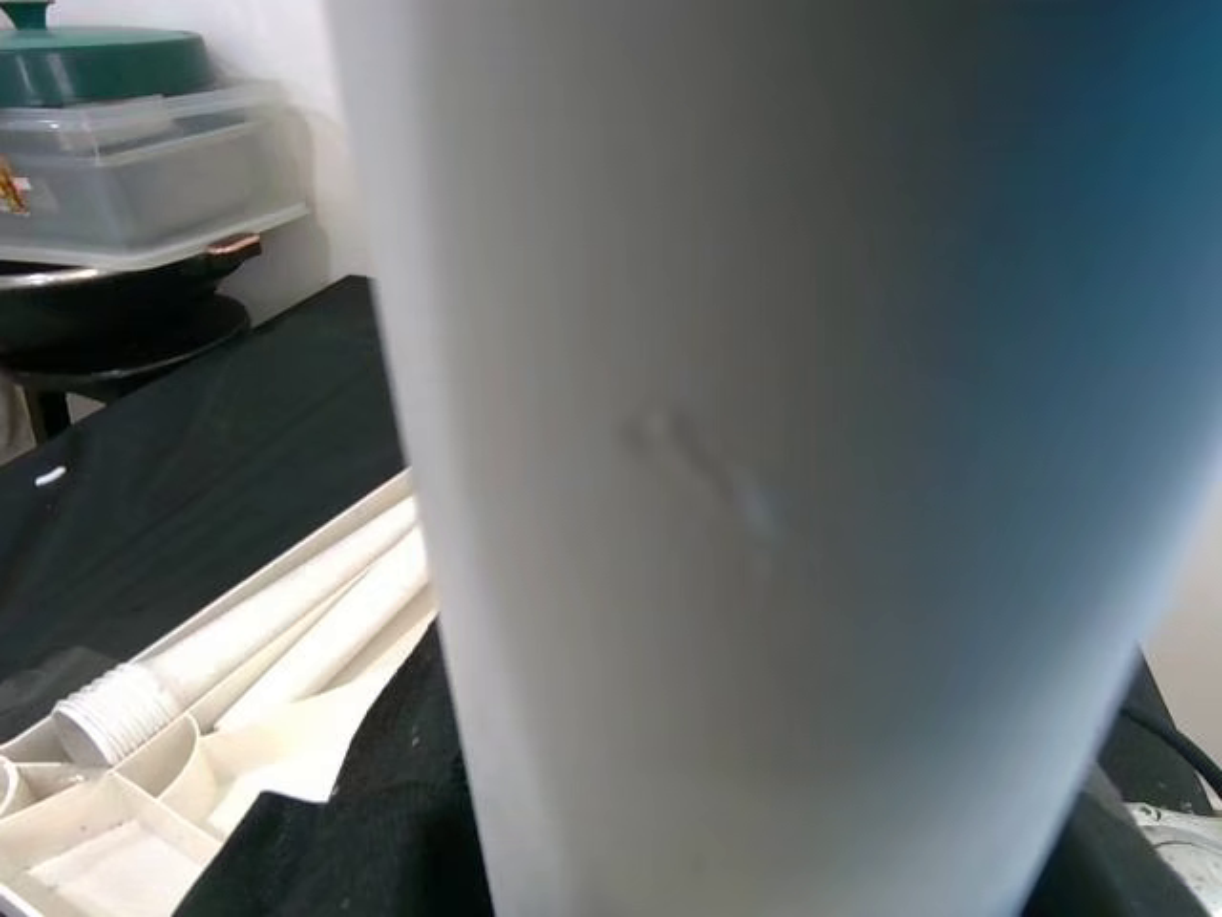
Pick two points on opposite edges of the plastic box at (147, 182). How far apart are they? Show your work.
True size ≈ 13.9 cm
Opposite edges: (139, 99), (156, 264)
Size in the image = √((156 − 139)² + (264 − 99)²) = 166 px
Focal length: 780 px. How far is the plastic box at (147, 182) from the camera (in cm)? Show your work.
Depth = focal length × true size / size in the image = 780 × 13.9 / 166 = 65.3 cm
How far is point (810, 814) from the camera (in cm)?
6.3
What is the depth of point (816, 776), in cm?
6.1
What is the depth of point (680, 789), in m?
0.06
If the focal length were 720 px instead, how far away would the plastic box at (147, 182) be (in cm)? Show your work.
Depth = focal length × true size / size in the image = 720 × 13.9 / 166 = 60.3 cm
